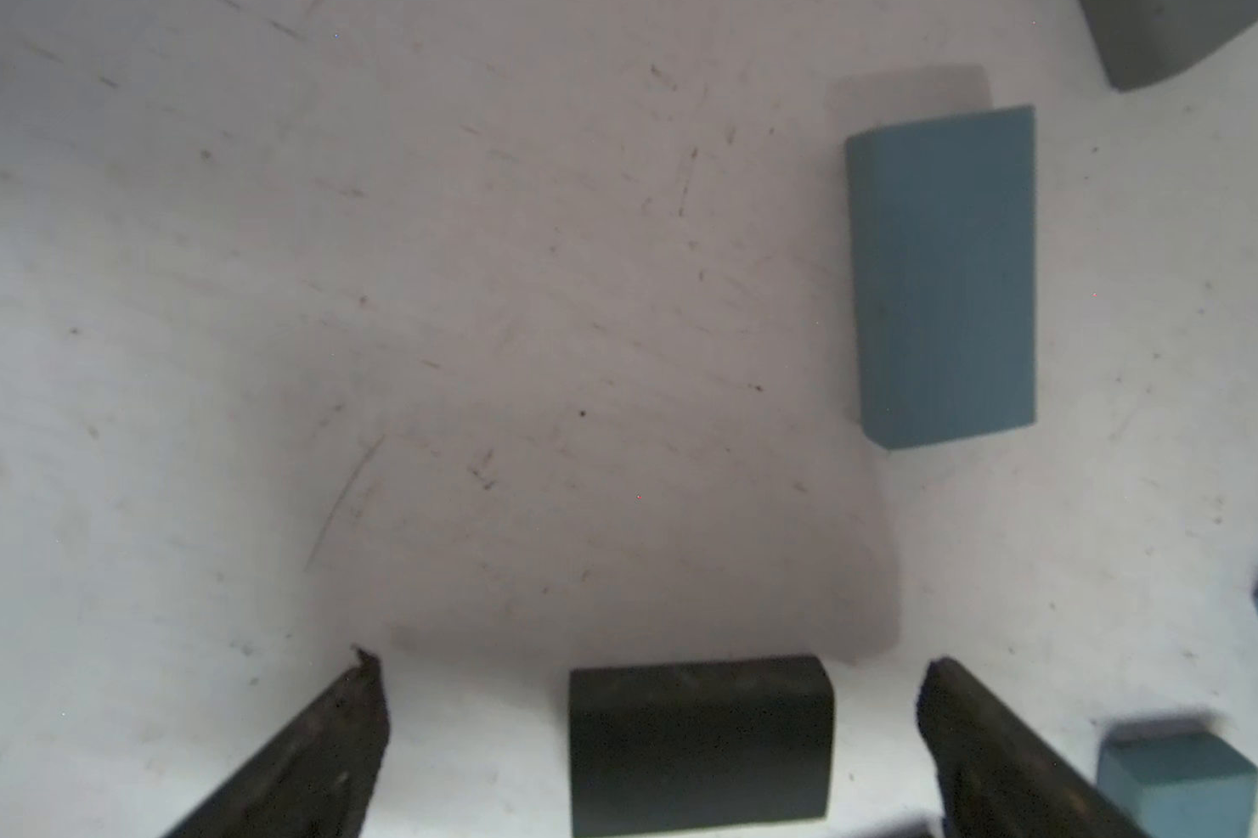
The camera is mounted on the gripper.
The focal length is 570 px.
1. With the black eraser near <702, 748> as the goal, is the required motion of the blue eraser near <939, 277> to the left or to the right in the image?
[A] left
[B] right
A
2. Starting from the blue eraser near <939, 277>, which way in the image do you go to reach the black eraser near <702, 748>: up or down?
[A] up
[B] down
B
